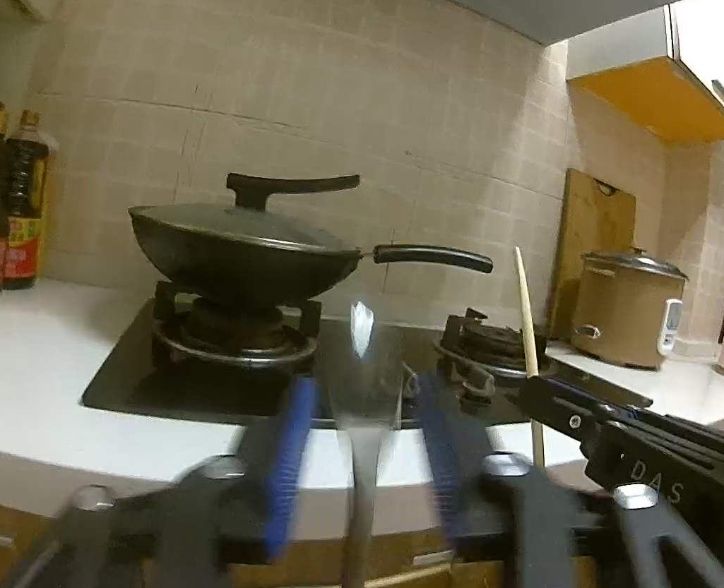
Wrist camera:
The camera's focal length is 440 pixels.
How far do you reckon the surface at (261,481) is from the surface at (470,542)? No need to be exact. Answer: 4 cm
How far do you reckon the surface at (253,290) is from the surface at (674,464)? No need to be exact. Answer: 45 cm
How far do you reckon the surface at (34,20) is from the surface at (306,90)? No need to be exact. Answer: 61 cm
For the surface at (253,290) and the surface at (34,475), which is farther from the camera? Answer: the surface at (253,290)
What's the depth of the surface at (34,20) in this frame? No need to be exact. Answer: 54 cm
What's the depth to the surface at (674,464)? No need to be exact. Answer: 8 cm
